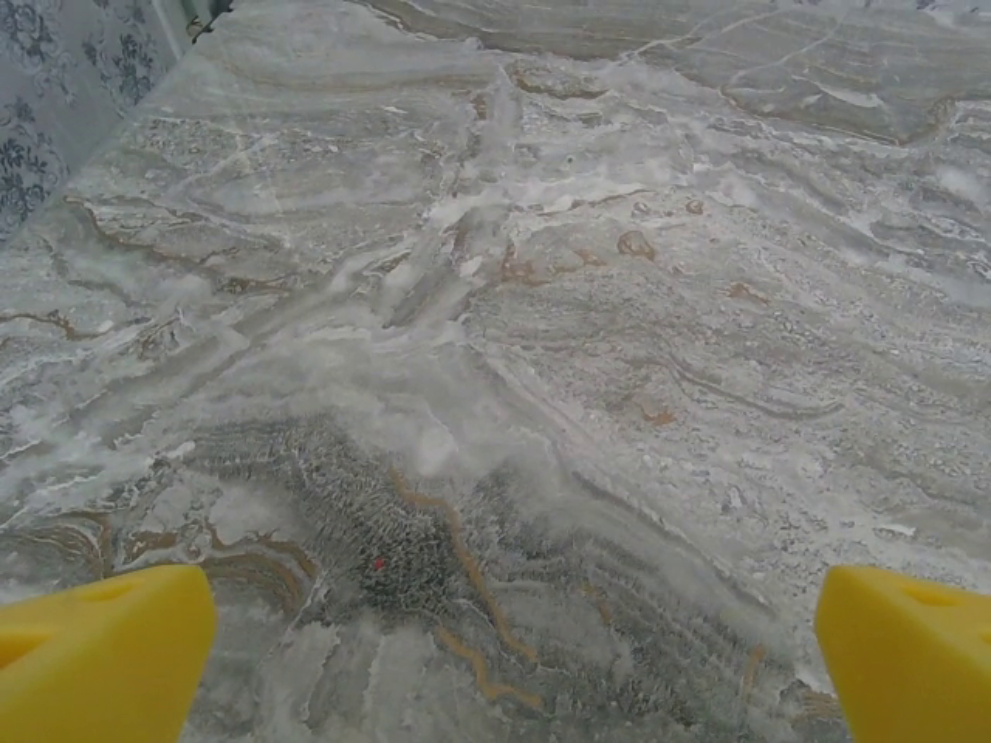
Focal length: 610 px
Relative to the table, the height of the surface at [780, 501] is 0.0 cm.
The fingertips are 5.7 cm off the table.
